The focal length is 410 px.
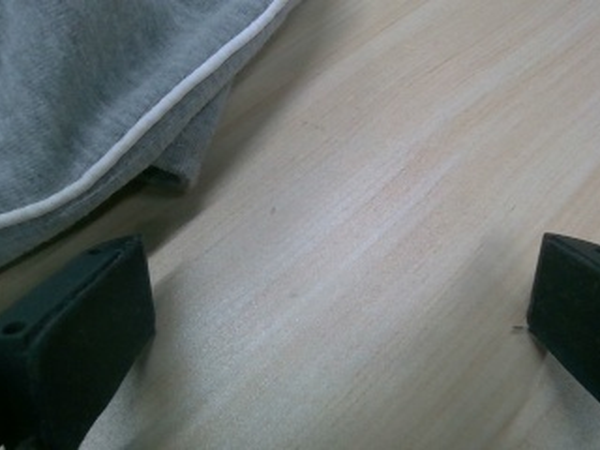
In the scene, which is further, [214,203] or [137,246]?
[214,203]

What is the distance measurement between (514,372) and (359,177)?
2.52 inches

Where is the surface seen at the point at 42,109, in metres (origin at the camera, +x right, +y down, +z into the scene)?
(-0.053, -0.024, 0.083)

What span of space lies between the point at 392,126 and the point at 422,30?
0.048 meters

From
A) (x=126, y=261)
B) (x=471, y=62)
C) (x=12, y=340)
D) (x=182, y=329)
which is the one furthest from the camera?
(x=471, y=62)

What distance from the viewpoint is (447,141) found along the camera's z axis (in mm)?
126

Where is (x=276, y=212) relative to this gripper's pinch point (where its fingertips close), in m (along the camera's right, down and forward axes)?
(-0.016, -0.011, 0.000)

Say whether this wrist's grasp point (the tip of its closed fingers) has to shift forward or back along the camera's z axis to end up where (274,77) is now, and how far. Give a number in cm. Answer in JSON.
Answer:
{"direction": "forward", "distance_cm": 2.4}

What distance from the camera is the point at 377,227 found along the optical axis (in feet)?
0.369

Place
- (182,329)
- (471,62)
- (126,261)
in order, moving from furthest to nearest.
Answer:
(471,62) → (182,329) → (126,261)

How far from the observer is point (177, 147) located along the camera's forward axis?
105 mm

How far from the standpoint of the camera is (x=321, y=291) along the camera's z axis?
0.341 feet

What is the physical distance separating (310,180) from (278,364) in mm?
52

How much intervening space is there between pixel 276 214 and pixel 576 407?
86mm

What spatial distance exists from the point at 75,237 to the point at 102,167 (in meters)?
0.031

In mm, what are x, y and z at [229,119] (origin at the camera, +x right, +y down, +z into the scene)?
(-22, -34, 129)

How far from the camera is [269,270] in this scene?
10.6 centimetres

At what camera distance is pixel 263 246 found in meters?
0.109

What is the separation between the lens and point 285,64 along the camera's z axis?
14.0 cm

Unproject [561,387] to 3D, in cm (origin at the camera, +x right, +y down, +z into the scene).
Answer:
(6.1, 3.8, 9.4)

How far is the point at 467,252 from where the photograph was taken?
4.31 inches

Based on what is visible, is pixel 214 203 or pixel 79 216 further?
pixel 214 203

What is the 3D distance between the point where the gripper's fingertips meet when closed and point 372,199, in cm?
1.9

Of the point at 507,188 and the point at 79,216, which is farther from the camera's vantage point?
the point at 507,188

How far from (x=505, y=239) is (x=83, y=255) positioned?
0.339 ft

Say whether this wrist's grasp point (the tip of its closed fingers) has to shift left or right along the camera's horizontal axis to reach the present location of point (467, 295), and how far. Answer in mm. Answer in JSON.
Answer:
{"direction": "right", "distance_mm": 33}

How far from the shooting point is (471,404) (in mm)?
92
